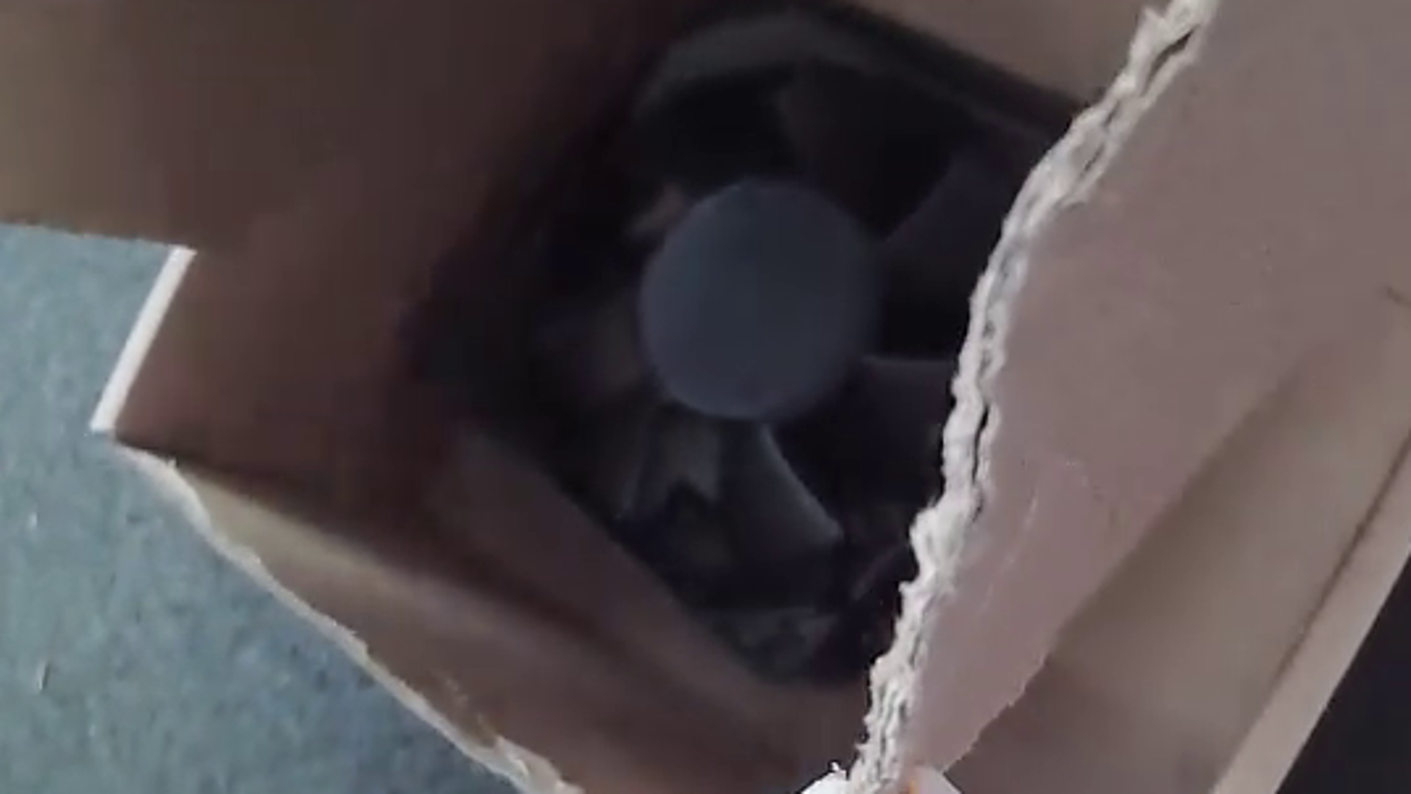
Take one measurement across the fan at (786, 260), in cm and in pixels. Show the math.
True size ≈ 10.4 cm
Edge pixels: (678, 593), (862, 31)
Size in pixels = √((862 - 678)² + (593 - 31)²) = 591 px
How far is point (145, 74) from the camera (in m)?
0.167
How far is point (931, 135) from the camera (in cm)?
23.3
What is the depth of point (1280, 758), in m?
0.143
